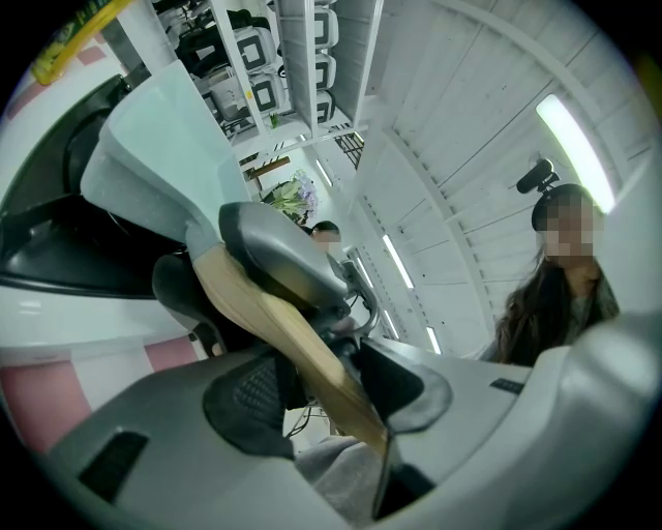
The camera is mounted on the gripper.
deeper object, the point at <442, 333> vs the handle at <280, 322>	point at <442, 333>
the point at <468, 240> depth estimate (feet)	5.6
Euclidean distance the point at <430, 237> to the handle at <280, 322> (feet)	9.9
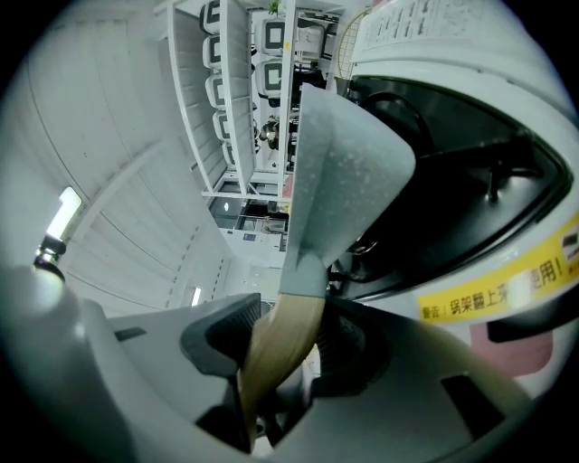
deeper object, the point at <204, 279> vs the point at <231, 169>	point at <204, 279>
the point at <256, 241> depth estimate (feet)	15.3
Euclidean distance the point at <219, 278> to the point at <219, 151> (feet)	11.9
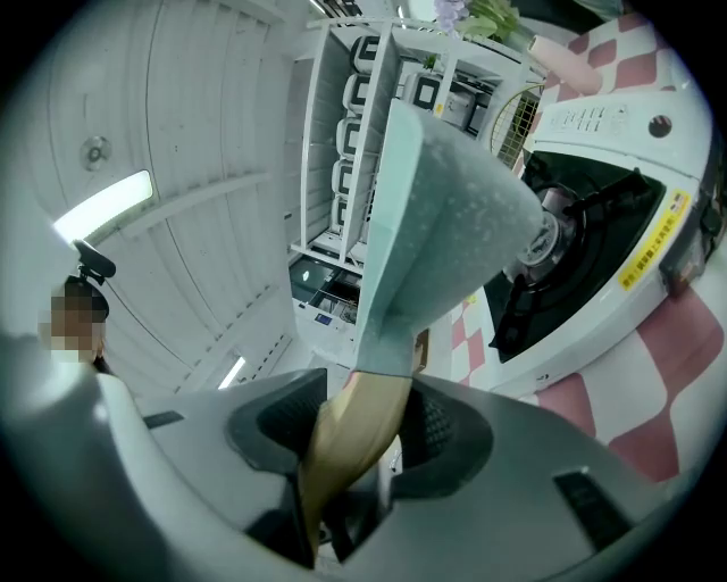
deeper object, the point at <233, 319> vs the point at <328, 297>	point at <328, 297>
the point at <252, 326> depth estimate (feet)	8.9
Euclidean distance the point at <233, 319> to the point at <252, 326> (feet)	1.7
